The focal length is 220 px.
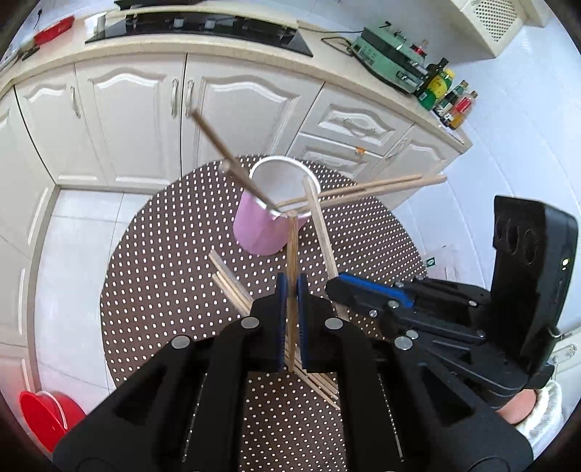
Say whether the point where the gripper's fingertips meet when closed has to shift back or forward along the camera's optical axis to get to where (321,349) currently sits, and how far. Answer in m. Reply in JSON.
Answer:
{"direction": "back", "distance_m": 0.062}

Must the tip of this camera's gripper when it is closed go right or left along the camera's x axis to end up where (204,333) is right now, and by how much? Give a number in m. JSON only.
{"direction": "left", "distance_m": 0.100}

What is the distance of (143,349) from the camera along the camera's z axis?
184mm

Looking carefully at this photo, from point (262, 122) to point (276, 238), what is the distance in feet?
1.784

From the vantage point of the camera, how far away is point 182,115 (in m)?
0.582

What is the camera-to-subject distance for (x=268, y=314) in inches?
3.33

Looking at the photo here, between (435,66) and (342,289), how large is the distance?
1093 mm

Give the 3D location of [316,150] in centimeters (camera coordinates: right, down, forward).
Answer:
(9.1, -27.8, 81.1)

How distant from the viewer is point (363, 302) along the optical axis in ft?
0.412

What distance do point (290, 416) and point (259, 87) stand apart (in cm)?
72.0

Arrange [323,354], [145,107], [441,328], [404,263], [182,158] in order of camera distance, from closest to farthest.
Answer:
[323,354] → [441,328] → [404,263] → [145,107] → [182,158]

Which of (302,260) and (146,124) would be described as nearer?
(302,260)

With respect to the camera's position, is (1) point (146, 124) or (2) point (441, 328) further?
(1) point (146, 124)

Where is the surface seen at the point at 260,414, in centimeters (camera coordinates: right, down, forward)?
(-3.7, 22.5, 19.3)

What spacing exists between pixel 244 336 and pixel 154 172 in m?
0.946

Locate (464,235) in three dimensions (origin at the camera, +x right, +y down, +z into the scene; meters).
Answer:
(0.817, 0.053, 0.829)

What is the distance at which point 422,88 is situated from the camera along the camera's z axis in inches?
29.40

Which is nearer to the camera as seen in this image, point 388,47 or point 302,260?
point 302,260

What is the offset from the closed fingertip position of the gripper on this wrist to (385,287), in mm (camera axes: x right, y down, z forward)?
(65, 8, 10)

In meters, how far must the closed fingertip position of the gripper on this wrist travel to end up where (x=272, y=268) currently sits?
0.165

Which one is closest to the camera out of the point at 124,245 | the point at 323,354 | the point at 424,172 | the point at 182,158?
the point at 323,354

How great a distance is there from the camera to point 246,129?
68.2 centimetres

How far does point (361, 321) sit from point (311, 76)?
0.601m

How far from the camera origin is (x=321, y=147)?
79.8 cm

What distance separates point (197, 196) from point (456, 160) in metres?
1.154

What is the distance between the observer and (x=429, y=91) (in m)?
0.710

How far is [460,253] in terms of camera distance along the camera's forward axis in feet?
2.760
